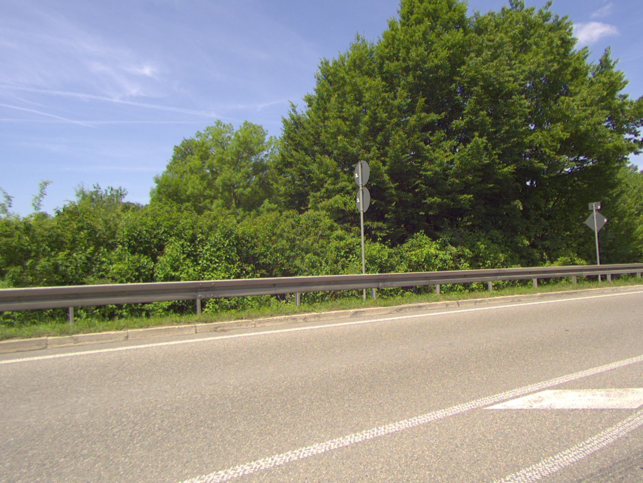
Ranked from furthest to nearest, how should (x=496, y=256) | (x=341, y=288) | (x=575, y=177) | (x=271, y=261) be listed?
(x=575, y=177) > (x=496, y=256) > (x=271, y=261) > (x=341, y=288)

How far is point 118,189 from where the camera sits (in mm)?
35455

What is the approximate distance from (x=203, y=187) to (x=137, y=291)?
20.8 m

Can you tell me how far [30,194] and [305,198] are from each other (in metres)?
10.1

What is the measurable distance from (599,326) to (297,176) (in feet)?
34.7

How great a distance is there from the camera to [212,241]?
10.6m

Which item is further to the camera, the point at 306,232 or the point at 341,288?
the point at 306,232

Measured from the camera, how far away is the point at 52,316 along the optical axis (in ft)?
26.8

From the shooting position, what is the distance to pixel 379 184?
13.3m

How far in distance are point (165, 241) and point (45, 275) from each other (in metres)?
2.62

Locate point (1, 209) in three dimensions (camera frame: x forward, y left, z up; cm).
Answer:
(866, 649, 63)

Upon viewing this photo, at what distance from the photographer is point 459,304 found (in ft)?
32.9

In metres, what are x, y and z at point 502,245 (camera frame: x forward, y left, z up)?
(16.16, -6.69, -0.14)

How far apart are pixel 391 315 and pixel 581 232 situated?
46.1 ft

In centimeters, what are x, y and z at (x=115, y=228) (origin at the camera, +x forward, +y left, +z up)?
(966, 464, 27)

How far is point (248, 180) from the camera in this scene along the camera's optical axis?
1015 inches

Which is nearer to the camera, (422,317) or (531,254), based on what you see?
(422,317)

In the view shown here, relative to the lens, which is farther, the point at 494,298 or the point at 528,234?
the point at 528,234

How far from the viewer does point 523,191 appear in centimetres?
1698

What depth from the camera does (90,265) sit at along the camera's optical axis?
8.99 m

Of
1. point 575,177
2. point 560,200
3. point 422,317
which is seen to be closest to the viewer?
point 422,317

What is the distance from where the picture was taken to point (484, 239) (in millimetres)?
15283

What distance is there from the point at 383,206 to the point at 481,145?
14.8 ft
